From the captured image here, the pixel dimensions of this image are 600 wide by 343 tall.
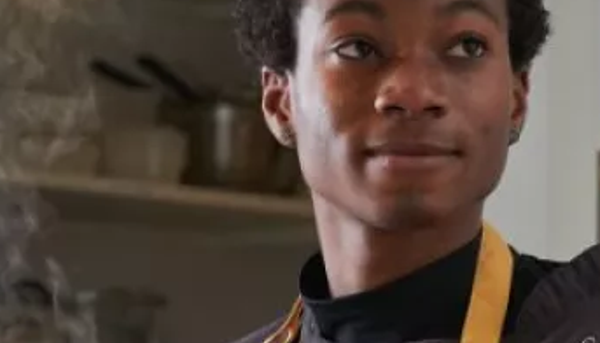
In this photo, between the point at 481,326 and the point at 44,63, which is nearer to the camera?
the point at 481,326

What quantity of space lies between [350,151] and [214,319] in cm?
229

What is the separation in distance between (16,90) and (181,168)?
31 centimetres

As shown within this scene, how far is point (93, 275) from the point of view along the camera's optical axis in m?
3.71

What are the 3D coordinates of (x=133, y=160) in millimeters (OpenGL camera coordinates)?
(-235, 16, -3583)

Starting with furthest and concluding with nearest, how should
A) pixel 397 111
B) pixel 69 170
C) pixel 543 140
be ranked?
1. pixel 69 170
2. pixel 543 140
3. pixel 397 111

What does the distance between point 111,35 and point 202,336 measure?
1.60ft

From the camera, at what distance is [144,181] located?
359cm

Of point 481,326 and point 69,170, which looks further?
point 69,170

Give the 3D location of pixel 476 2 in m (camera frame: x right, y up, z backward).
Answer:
(0.11, 0.11, -1.59)

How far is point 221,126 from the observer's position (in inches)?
145

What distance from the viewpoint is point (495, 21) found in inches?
62.9

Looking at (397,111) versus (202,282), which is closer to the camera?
(397,111)

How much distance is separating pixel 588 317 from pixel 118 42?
2.20m

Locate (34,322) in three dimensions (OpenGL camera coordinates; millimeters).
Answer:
(-361, -206, -3447)

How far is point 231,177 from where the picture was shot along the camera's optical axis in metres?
3.70

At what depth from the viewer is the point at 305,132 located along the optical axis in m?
1.62

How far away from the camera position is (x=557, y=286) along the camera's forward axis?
5.23ft

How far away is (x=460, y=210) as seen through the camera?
1575 millimetres

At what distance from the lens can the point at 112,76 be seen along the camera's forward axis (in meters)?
3.62

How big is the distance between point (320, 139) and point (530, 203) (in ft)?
4.09

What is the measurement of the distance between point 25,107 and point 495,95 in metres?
1.95

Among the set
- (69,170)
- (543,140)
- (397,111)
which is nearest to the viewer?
(397,111)
